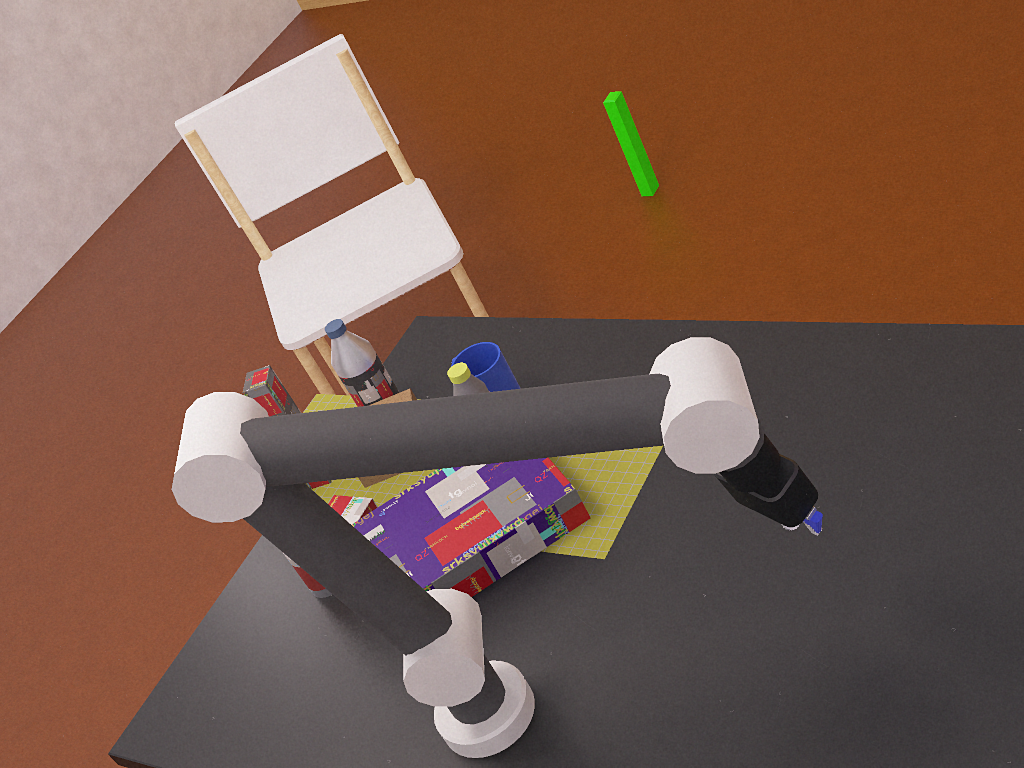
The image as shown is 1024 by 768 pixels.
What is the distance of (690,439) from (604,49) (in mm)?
3396

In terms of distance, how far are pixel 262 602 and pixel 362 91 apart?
1544 mm

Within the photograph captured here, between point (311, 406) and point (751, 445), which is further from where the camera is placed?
point (311, 406)

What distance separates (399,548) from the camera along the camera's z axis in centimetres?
193.5

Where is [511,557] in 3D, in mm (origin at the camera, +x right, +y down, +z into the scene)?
(-1, 226, 1896)

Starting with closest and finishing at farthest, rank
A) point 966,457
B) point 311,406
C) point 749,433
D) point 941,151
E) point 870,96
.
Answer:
point 749,433, point 966,457, point 311,406, point 941,151, point 870,96

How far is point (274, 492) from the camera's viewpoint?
1.47 meters

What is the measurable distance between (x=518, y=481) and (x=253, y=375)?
0.44m

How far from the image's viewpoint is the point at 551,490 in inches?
74.87

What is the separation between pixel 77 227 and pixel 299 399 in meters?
1.64

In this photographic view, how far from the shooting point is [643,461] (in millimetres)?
1963

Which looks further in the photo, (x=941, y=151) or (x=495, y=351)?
(x=941, y=151)

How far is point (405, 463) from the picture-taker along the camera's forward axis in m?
1.42

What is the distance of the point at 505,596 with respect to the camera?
187.7 cm

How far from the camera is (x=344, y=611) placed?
1976 millimetres

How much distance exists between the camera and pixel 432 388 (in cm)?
227.8

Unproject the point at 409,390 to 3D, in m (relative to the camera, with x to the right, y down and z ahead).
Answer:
(-0.154, 0.010, 2.195)

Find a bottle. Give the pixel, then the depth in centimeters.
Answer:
(358, 366), 216.9 centimeters
